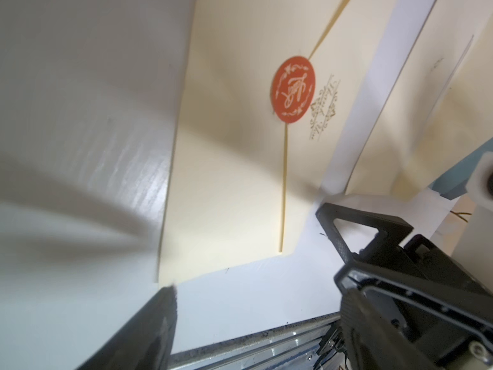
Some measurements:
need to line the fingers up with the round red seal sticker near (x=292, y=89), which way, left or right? I'd say right.
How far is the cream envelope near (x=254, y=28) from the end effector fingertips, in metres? 0.110 metres from the fingertips.
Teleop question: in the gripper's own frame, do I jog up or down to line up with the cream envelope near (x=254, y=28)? To aim directly at the cream envelope near (x=254, y=28), the end effector must shift, in its own frame, up.
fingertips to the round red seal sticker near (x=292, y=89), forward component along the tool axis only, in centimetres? Around 5.7 centimetres forward.
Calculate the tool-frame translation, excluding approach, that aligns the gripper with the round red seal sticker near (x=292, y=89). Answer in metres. Move the gripper 0.018 metres right and 0.077 metres up.
